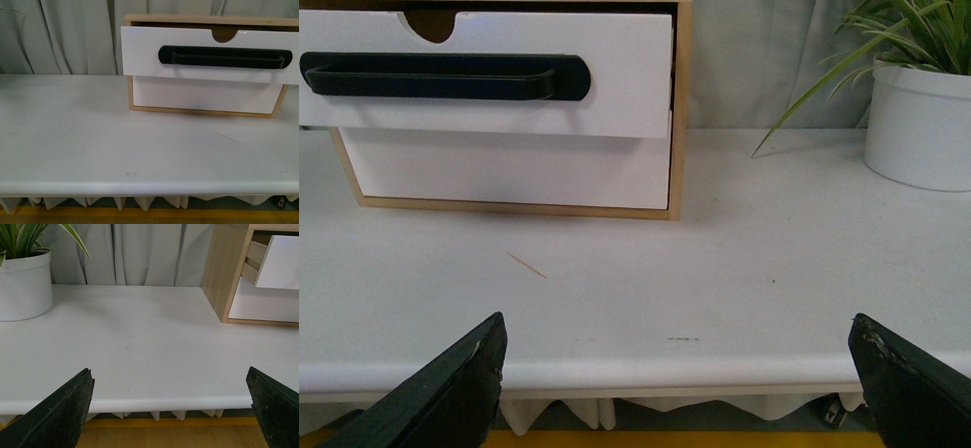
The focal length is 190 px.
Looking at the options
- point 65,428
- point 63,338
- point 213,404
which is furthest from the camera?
point 63,338

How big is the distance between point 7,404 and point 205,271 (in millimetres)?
611

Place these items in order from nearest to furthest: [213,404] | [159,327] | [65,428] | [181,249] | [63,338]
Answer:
1. [65,428]
2. [213,404]
3. [63,338]
4. [159,327]
5. [181,249]

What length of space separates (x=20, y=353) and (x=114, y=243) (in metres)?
0.409

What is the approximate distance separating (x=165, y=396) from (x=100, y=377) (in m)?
0.108

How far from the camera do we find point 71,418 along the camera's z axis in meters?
0.077

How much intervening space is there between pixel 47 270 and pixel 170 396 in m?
0.397

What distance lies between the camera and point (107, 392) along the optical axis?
0.269 meters

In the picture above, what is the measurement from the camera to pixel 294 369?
0.321 meters

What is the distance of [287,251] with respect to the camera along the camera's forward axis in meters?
0.290

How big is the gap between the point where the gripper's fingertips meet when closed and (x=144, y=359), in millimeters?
234

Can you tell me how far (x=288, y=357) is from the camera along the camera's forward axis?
350 millimetres

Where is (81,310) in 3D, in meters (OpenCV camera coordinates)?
(-0.179, -0.075, 0.494)

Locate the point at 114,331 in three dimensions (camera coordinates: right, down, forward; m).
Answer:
(-0.078, -0.017, 0.412)

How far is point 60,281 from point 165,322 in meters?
0.421

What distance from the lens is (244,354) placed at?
352 mm

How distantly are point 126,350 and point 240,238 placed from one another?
1.045 feet

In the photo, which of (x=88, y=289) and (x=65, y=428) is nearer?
(x=65, y=428)

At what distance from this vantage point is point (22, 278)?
38.1 centimetres

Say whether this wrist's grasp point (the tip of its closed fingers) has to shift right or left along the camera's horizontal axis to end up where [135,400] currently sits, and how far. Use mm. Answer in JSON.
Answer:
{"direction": "left", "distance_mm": 30}

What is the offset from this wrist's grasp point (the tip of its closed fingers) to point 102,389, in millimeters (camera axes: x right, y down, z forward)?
(-80, 56, 171)

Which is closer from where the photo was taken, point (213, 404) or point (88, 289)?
point (213, 404)

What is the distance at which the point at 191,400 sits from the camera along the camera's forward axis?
0.868 ft

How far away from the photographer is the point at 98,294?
597mm

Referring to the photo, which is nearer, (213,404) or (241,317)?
(213,404)

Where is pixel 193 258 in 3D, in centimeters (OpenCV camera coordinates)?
(14.3, -25.8, 59.9)

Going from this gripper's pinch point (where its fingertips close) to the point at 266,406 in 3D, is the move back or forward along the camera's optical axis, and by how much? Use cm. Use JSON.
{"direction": "back", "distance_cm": 2.0}
